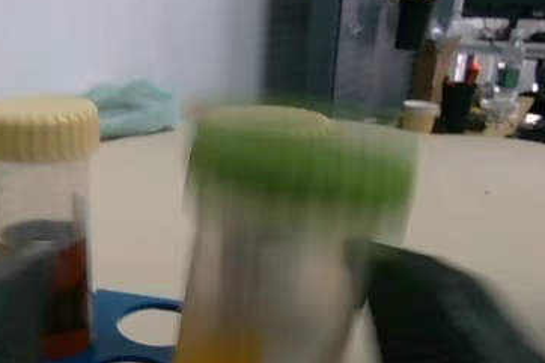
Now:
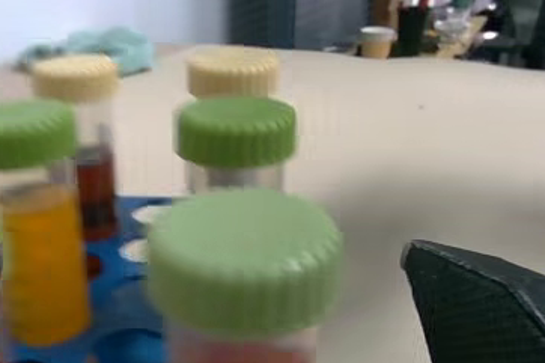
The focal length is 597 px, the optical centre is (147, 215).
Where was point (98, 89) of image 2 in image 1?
[62, 150]
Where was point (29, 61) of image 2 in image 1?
hidden
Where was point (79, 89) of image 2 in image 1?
[31, 149]
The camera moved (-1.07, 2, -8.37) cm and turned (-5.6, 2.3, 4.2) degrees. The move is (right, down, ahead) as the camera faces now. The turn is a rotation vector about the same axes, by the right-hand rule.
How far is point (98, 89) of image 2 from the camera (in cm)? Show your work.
Same point in image 1: (62, 150)
Lens distortion: small
Without the rotation = (62, 150) rotated by (5.6, -2.3, -4.2) degrees = (29, 97)
Parallax in x = 29 − 98 = -69 px
Pixels from centre = 29 − 147 = -118 px
Depth = (focal length × move right − pixels from centre × move ahead) / parallax = (597 × (-1.07) − (-118) × (-8.37)) / (-69) = (-638.79 − 987.66) / (-69) = -1626.45 / (-69) = 23.6 cm
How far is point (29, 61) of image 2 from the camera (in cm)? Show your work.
Same point in image 1: hidden, so can't triangulate
Depth ≈ 76.6 cm
